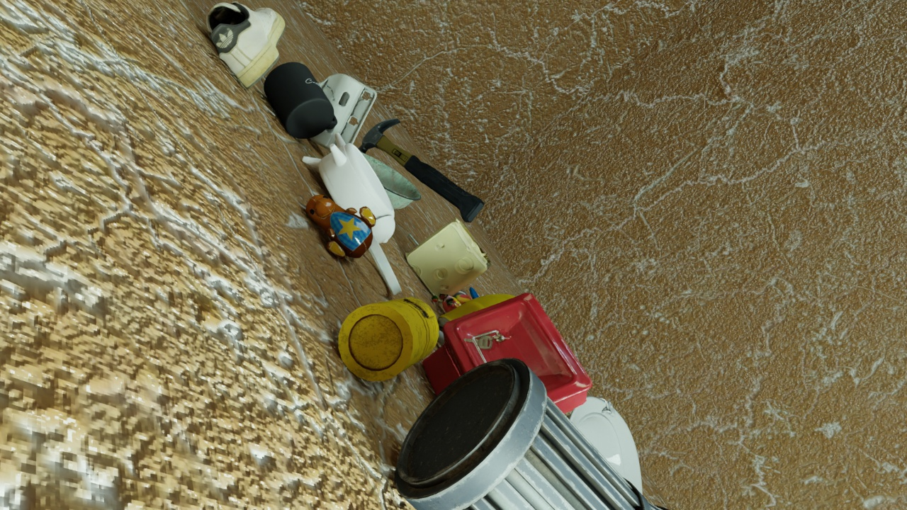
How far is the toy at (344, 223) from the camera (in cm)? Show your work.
Edges: (308, 217), (375, 217)
Real size ≈ 8.3 cm
Size in pixels = 375 - 308 = 67 px
Focal length ≈ 650 px
Depth = focal length · real size / size in pixels = 650 · 8.3 / 67 = 80.5 cm
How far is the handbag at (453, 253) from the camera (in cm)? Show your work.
Edges: (421, 281), (475, 241)
Real size ≈ 11.9 cm
Size in pixels = √((475 - 421)² + (281 - 241)²) = 67 px
Depth = focal length · real size / size in pixels = 650 · 11.9 / 67 = 115.4 cm
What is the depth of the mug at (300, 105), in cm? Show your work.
Edges: (276, 66), (318, 134)
Real size ≈ 12.4 cm
Size in pixels = √((318 - 276)² + (134 - 66)²) = 80 px
Depth = focal length · real size / size in pixels = 650 · 12.4 / 80 = 100.8 cm
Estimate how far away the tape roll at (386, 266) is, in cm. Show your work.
Edges: (371, 242), (397, 294)
Real size ≈ 7.7 cm
Size in pixels = √((397 - 371)² + (294 - 242)²) = 58 px
Depth = focal length · real size / size in pixels = 650 · 7.7 / 58 = 86.3 cm
